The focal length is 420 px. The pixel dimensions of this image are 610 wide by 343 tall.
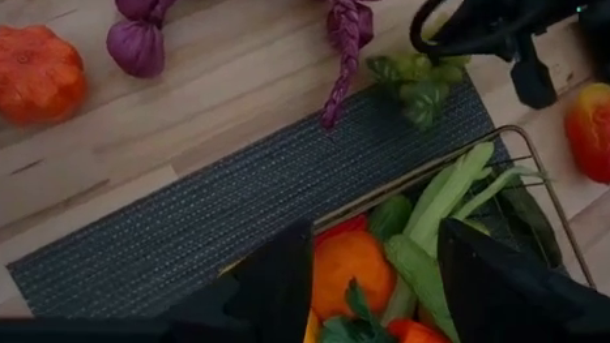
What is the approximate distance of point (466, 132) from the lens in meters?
0.471

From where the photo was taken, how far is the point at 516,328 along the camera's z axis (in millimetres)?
67

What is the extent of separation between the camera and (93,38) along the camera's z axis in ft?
1.286

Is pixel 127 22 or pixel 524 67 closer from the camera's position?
pixel 524 67

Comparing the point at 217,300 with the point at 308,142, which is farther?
the point at 308,142

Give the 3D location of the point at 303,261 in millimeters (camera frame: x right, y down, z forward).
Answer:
(0, 18, 87)

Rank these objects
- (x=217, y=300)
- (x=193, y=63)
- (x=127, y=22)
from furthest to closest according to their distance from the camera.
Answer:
(x=193, y=63), (x=127, y=22), (x=217, y=300)

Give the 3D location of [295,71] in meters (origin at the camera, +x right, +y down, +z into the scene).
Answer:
(-0.008, -0.102, 0.432)

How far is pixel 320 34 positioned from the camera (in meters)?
0.442

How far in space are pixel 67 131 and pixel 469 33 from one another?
0.363 metres

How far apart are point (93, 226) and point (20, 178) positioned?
0.228ft

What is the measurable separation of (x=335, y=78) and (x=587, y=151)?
31.2 centimetres

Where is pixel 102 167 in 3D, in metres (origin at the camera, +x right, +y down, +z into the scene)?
(-0.175, -0.003, 0.384)

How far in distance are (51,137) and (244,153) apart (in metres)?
0.163

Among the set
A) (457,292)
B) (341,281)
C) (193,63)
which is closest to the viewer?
(457,292)

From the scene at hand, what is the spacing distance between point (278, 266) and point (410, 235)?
0.311 m

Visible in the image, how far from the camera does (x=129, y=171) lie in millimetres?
389

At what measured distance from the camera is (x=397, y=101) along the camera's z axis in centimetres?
45.4

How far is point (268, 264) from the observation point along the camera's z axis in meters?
0.077

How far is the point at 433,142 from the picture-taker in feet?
1.508

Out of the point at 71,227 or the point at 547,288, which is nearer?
the point at 547,288

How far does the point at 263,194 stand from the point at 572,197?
0.382m

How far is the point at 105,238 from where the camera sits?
0.379 metres
